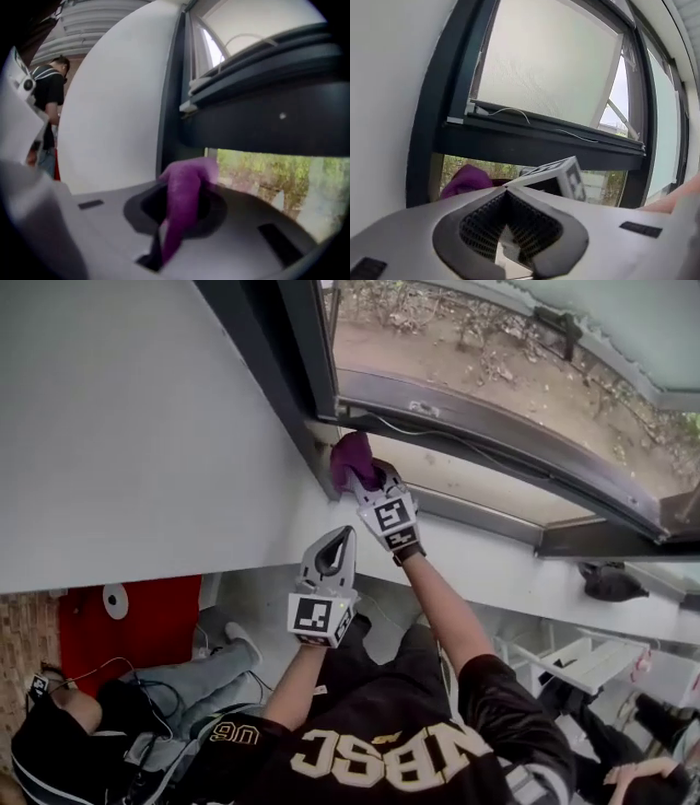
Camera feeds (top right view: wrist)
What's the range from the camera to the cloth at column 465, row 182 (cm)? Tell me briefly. 21.3 cm from the camera.
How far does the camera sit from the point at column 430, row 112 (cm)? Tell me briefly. Looks like 17.5 cm.
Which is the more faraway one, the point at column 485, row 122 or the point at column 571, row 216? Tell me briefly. the point at column 485, row 122
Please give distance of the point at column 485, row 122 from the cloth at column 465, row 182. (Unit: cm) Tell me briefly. About 11.8 cm apart.
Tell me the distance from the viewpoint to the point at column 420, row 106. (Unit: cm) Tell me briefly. Maybe 16.5 cm.
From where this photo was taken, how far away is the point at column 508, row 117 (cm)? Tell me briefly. Approximately 25.4 cm.
